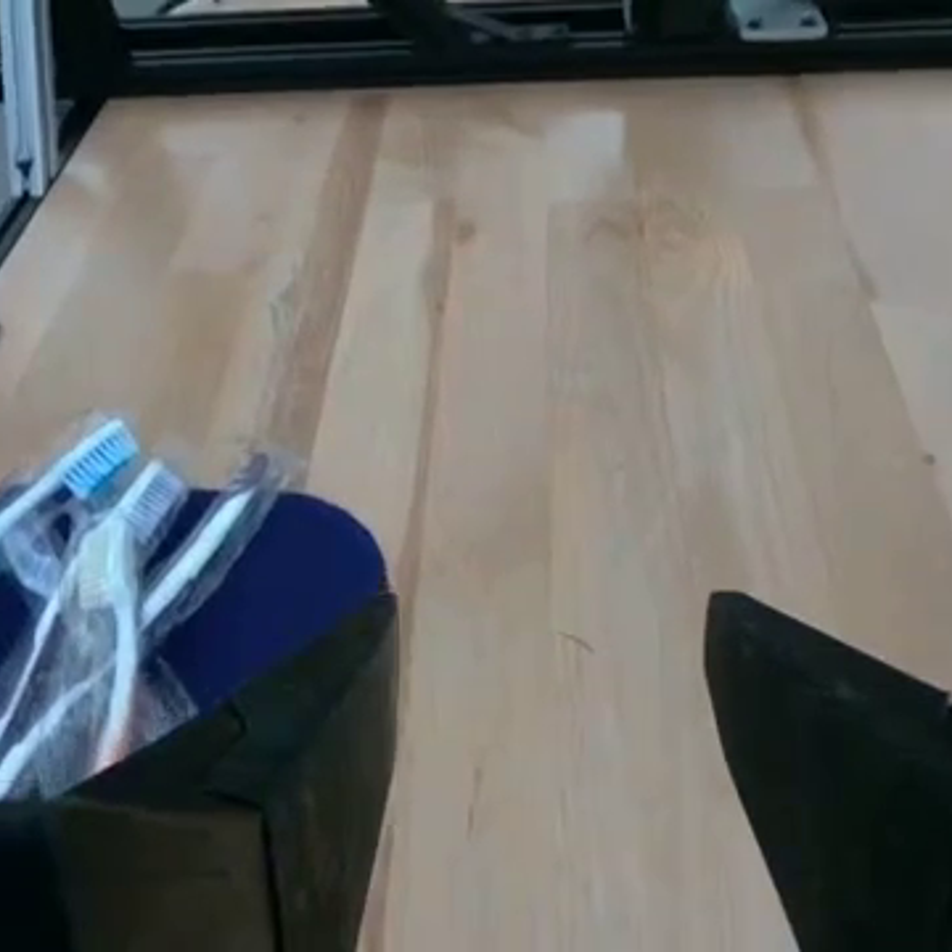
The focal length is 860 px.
the toothbrush seen at (83, 472) depth along approach from the gripper tips ... 19cm.
the toothbrush seen at (83, 472) left/right of gripper ... Left.
